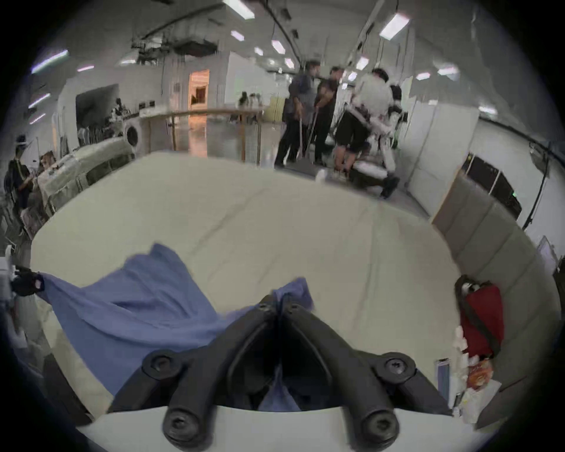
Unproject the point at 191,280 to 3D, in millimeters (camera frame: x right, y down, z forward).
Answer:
(-189, 113, 303)

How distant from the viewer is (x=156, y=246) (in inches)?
13.16

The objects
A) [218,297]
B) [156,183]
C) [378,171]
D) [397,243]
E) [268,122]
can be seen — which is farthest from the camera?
[268,122]

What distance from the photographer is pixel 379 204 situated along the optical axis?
0.76 meters

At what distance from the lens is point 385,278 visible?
1.289 feet

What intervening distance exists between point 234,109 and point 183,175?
1108mm

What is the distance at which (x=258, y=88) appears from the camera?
536.4 cm

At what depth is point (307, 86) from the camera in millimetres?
1513

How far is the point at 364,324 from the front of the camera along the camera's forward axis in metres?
0.29

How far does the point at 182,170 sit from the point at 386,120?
218.6cm

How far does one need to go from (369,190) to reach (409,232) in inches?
64.11

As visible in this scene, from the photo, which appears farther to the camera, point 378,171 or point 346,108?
point 378,171

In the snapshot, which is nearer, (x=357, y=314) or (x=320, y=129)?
(x=357, y=314)

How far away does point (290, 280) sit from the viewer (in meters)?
0.36

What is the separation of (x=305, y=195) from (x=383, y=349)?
0.59 m

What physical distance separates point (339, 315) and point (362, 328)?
59 mm

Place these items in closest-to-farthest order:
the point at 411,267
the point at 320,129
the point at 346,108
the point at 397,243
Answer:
the point at 411,267 → the point at 397,243 → the point at 346,108 → the point at 320,129

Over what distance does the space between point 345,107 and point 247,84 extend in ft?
19.95

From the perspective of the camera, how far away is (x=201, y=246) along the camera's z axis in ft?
1.27

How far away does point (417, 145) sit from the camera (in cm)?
215.3

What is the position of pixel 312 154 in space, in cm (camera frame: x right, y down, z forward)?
(47.3, -112.3, 245.4)

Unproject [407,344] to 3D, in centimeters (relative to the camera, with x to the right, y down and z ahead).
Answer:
(28.4, 26.9, 24.4)

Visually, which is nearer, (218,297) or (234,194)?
(218,297)
